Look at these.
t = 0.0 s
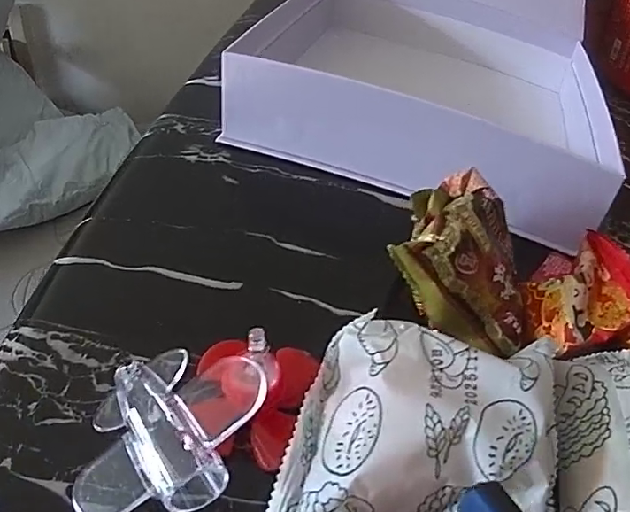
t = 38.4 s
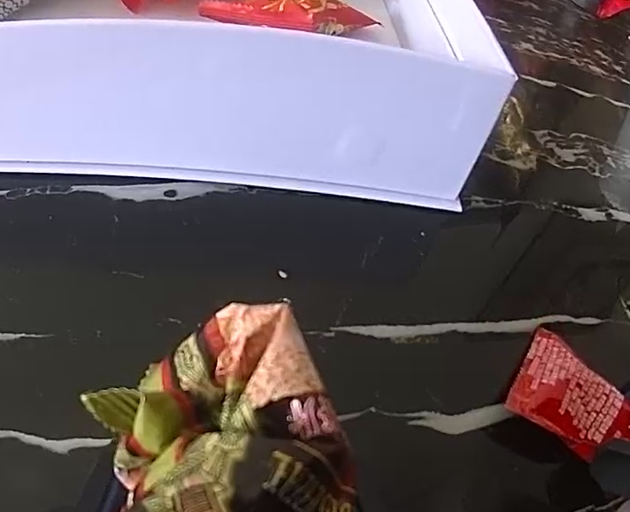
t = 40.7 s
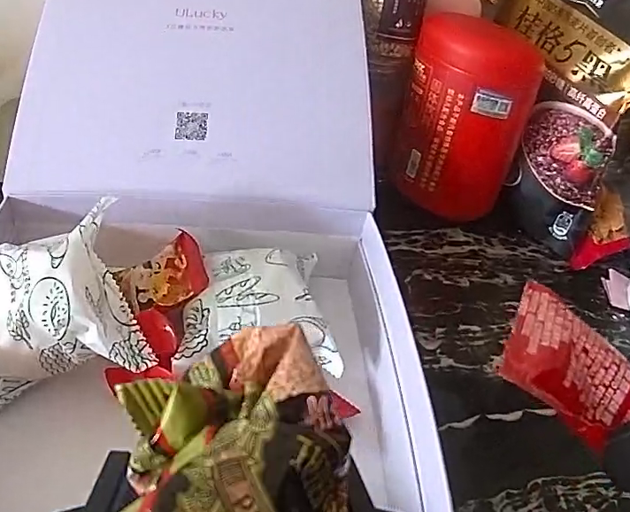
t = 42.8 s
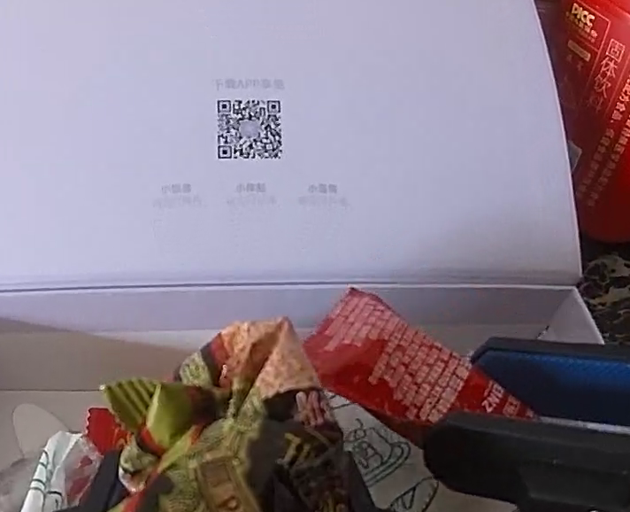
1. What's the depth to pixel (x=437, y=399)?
11.5 centimeters
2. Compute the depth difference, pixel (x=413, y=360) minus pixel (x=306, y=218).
-3.8 centimeters
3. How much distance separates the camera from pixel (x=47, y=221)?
14.3 centimeters
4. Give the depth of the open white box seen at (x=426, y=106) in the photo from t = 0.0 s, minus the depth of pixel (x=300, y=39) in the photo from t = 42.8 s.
9.8 centimeters
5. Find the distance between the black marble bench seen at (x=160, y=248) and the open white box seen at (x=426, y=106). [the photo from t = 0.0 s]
14.8 centimeters
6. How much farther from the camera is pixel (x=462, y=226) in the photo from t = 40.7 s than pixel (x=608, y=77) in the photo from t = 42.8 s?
22.1 centimeters
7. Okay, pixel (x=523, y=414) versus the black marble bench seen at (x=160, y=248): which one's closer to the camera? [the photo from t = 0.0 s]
pixel (x=523, y=414)
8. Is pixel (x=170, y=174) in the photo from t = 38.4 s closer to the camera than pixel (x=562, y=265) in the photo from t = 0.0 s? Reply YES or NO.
YES
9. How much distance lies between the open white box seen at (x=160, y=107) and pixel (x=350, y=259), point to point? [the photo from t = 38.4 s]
7.5 centimeters
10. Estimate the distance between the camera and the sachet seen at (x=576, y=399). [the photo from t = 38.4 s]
14.6 centimeters
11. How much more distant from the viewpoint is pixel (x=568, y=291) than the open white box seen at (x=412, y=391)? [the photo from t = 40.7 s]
16.7 centimeters
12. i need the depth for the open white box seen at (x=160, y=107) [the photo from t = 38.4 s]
15.6 centimeters
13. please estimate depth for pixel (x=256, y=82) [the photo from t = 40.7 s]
33.4 centimeters
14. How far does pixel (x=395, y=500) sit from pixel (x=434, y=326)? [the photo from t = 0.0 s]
7.5 centimeters
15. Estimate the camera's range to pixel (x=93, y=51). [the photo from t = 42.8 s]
15.3 centimeters
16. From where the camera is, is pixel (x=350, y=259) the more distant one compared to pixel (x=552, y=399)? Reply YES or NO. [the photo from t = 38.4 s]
YES
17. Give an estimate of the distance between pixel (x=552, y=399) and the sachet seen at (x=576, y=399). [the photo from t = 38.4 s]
1.0 centimeters
